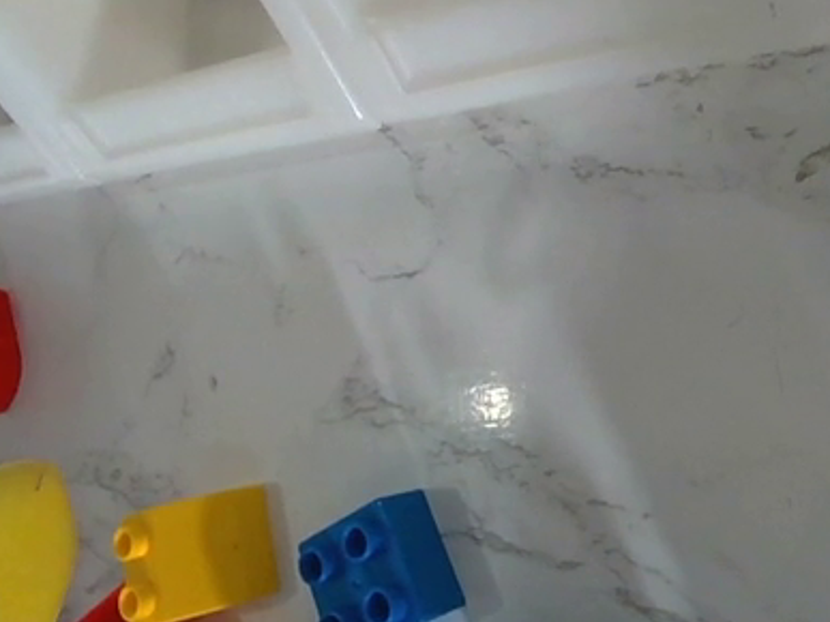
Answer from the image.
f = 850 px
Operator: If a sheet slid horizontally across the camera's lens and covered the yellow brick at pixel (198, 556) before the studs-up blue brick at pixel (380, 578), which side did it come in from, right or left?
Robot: left
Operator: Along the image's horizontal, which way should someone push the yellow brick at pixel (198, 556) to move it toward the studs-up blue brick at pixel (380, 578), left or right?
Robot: right
